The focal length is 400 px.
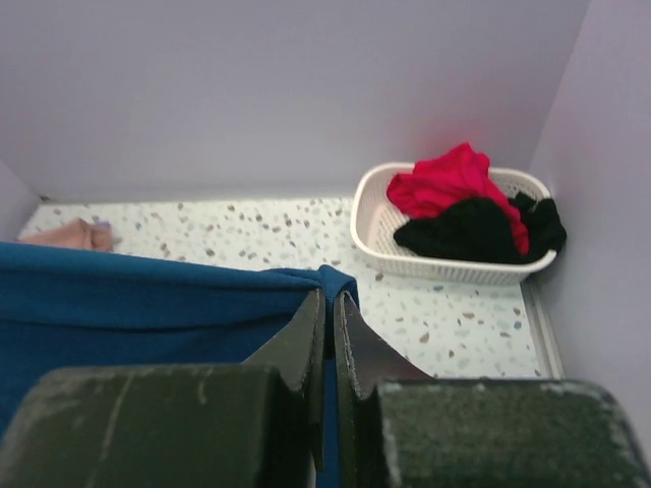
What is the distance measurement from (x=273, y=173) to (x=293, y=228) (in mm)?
137

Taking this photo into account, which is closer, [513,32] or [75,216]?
[513,32]

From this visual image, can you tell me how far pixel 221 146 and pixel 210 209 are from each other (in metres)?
0.15

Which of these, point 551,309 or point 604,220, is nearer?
point 604,220

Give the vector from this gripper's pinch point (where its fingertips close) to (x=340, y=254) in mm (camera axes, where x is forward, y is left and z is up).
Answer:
(657, -15, 9)

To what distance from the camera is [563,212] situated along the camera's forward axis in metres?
0.68

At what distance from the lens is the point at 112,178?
3.082 ft

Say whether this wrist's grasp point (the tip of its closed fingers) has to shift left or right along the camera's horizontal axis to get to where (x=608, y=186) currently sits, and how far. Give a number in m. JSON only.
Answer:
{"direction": "right", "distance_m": 0.382}

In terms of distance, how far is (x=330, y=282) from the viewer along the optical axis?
14.6cm

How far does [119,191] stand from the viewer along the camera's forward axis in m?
0.97

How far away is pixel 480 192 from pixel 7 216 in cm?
106.3

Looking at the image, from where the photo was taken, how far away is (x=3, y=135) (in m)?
0.86

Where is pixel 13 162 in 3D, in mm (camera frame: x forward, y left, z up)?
(923, 747, 206)

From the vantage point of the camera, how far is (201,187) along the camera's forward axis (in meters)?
0.94

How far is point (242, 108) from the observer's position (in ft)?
2.51

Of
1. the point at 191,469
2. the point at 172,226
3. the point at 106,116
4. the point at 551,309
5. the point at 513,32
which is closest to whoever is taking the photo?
the point at 191,469

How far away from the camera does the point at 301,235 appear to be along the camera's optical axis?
847mm

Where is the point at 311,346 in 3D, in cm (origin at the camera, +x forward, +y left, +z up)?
(9.1, 0.5, -2.2)

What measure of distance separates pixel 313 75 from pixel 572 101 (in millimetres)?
434

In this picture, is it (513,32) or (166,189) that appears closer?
(513,32)

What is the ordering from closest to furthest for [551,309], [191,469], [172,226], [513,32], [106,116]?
1. [191,469]
2. [513,32]
3. [551,309]
4. [106,116]
5. [172,226]

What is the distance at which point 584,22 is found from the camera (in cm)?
60.5

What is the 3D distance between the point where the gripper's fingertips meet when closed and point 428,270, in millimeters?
588

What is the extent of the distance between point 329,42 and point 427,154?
29.8 centimetres

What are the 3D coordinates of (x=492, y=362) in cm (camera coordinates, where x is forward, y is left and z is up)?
(64.4, -25.7, -18.2)

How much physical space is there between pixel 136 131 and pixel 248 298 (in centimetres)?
81.0

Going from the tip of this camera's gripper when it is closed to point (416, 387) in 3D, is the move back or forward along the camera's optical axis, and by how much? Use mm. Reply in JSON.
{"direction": "back", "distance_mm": 116}
